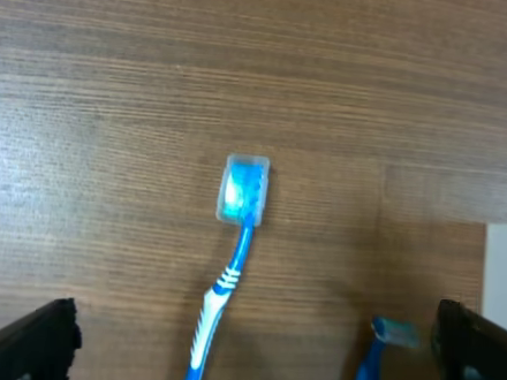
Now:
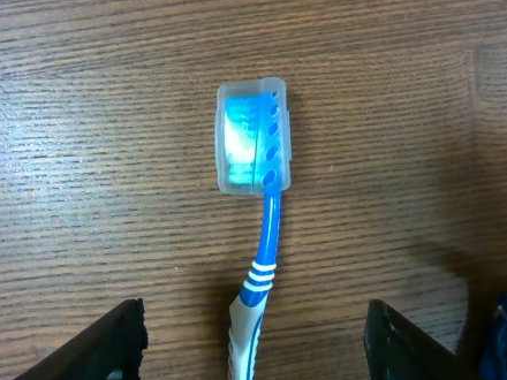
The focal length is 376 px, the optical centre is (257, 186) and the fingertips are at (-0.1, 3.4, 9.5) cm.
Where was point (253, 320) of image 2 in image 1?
[217, 307]
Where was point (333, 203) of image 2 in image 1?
[283, 243]
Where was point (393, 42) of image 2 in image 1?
[337, 151]
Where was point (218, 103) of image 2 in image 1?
[227, 165]
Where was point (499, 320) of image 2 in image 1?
[373, 341]
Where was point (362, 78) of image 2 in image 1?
[315, 168]
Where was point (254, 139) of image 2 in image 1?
[244, 191]
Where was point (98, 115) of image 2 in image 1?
[148, 154]
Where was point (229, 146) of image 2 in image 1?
[228, 193]
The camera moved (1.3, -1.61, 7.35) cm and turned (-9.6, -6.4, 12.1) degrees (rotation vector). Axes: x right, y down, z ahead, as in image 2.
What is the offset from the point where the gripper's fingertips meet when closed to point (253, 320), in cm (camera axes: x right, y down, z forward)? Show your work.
Match in image 1: (217, 307)
Lens distortion: small
Corrected for the turn = (217, 307) rotated by (9.6, 6.4, -12.1) degrees = (278, 242)
Shift in y = 242 - 320 = -78 px
Pixels from centre = 242 - 186 = 56 px
Depth = (focal length · move down - pixels from centre · move ahead) / shift = (376 · (-1.61) - 56 · 7.35) / (-78) = (-605.36 - 411.6) / (-78) = -1016.96 / (-78) = 13.0 cm
Right of the camera = (x - centre x) · depth / focal length = (253 - 257) · 13.0 / 376 = -0.1 cm
Down from the camera = (y - centre y) · depth / focal length = (320 - 186) · 13.0 / 376 = 4.6 cm
From the fingertips = (right, down, depth) - fingertips = (-0.1, 4.6, 13.0) - (-0.1, 3.4, 9.5) = (0.0, 1.2, 3.5) cm
Between the fingers? no
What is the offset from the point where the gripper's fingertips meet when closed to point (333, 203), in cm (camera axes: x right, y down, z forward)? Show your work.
Match in image 1: (283, 243)
Lens distortion: small
Corrected for the turn = (283, 243) rotated by (9.6, 6.4, -12.1) degrees = (330, 169)
Shift in y = 169 - 203 = -34 px
Pixels from centre = 169 - 186 = -17 px
Depth = (focal length · move down - pixels from centre · move ahead) / shift = (376 · (-1.61) - (-17) · 7.35) / (-34) = (-605.36 - (-124.95)) / (-34) = -480.41 / (-34) = 14.1 cm
Right of the camera = (x - centre x) · depth / focal length = (333 - 257) · 14.1 / 376 = 2.8 cm
Down from the camera = (y - centre y) · depth / focal length = (203 - 186) · 14.1 / 376 = 0.6 cm
From the fingertips = (right, down, depth) - fingertips = (2.8, 0.6, 14.1) - (-0.1, 3.4, 9.5) = (2.9, -2.8, 4.6) cm
Between the fingers? no
